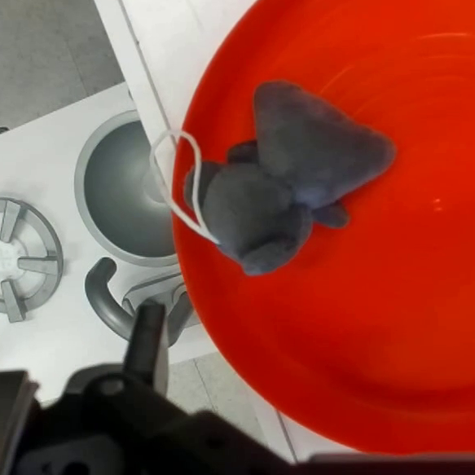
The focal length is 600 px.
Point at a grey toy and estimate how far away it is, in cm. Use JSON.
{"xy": [317, 155], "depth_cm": 19.1}
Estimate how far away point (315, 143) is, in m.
0.191
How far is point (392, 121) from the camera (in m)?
0.211
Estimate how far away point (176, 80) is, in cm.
22.2
